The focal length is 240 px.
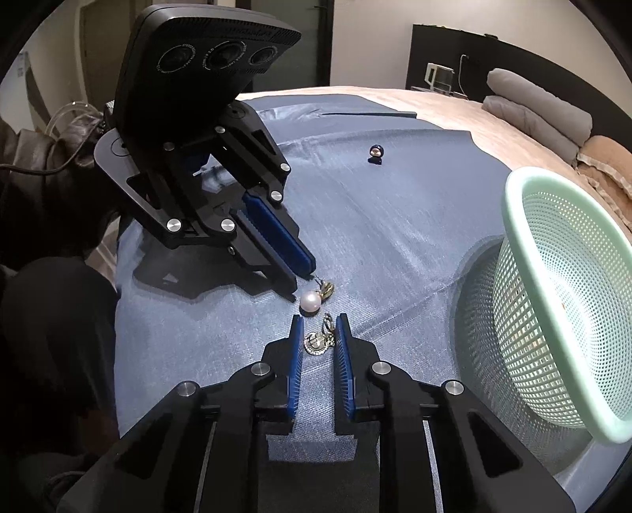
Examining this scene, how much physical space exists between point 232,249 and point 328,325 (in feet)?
0.21

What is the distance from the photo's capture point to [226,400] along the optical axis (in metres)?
0.06

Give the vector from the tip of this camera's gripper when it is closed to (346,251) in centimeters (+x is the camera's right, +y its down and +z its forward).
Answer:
(1.9, -4.4, 3.0)

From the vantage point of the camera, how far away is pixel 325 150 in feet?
0.80

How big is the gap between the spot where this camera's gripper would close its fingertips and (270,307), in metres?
0.03

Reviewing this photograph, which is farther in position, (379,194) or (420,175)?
(420,175)

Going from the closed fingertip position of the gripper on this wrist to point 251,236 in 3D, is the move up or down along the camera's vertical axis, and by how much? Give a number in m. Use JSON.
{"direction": "up", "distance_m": 0.050}

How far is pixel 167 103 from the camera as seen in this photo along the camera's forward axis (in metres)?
0.09

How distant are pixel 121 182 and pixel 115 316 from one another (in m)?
0.12

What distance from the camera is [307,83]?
56.80 inches

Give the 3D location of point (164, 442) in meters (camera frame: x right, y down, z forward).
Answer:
(-0.040, 0.047, 0.041)

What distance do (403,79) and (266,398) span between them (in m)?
2.46

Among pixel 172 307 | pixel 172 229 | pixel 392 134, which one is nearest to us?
pixel 172 229

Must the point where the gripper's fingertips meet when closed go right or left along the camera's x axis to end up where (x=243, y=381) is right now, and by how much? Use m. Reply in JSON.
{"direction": "left", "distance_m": 0.025}

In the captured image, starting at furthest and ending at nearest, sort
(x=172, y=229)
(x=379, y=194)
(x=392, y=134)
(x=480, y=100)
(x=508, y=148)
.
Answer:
(x=480, y=100), (x=508, y=148), (x=392, y=134), (x=379, y=194), (x=172, y=229)

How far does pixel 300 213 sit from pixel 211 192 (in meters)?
0.09

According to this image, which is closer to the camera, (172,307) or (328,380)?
(328,380)

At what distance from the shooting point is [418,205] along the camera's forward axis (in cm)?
19.6

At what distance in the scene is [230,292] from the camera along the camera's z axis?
13.9 cm

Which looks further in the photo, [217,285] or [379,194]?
[379,194]

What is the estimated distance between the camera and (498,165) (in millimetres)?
274

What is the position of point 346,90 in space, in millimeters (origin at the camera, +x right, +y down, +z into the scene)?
(95, -532, 608)

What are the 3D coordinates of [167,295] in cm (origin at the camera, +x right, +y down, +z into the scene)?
(-9.9, 2.2, 14.1)

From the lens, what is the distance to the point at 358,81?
1.55 meters

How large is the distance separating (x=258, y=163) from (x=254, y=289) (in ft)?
0.25

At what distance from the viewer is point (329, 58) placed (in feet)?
4.34

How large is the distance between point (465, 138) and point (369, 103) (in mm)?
257
